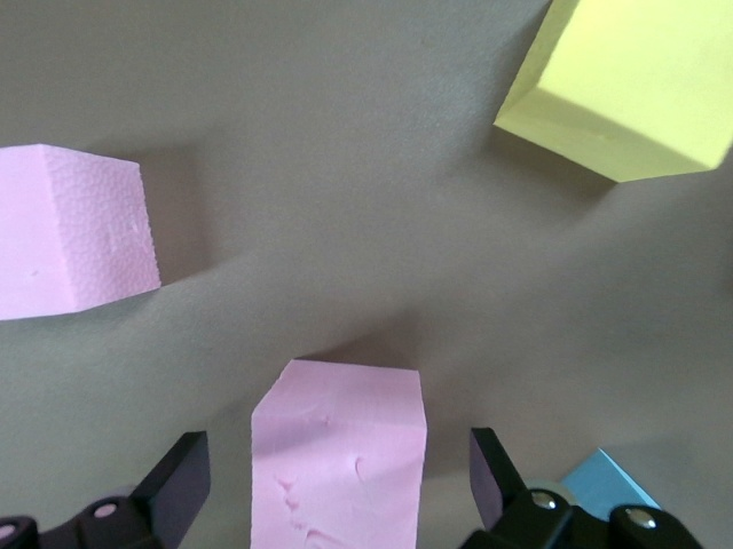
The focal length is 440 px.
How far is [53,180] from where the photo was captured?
0.497 feet

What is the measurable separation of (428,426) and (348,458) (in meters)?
0.071

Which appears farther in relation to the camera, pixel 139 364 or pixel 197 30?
pixel 139 364

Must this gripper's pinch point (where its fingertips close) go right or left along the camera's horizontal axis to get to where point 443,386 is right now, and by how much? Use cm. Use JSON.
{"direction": "right", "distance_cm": 4.7}

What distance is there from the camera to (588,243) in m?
0.199

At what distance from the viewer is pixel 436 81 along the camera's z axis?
7.61 inches

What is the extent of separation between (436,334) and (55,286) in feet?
0.506

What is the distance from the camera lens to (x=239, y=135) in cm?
20.2

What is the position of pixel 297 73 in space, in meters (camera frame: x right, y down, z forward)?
(-0.032, -0.091, 0.196)

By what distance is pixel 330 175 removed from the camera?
202 millimetres

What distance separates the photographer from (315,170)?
0.202 metres

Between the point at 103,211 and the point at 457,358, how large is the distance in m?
0.166

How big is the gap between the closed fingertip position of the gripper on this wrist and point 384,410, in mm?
19

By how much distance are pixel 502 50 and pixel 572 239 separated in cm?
8.8

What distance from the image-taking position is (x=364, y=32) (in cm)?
19.2

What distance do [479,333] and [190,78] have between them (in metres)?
0.177

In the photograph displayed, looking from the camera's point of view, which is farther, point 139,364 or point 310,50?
point 139,364

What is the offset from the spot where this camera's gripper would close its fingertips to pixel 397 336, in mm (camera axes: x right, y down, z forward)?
(24, -31, 46)

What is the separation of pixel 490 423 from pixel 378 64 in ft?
0.573

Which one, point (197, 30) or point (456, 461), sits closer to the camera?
point (197, 30)

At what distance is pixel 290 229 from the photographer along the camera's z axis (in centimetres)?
20.6

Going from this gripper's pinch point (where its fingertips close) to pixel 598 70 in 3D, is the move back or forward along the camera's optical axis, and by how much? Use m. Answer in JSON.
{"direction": "back", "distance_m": 0.030}

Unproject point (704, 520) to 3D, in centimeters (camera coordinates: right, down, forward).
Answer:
(16.3, 11.9, 21.4)

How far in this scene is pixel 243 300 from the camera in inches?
8.35

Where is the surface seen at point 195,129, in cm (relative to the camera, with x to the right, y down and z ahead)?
(-8.0, -6.8, 20.2)
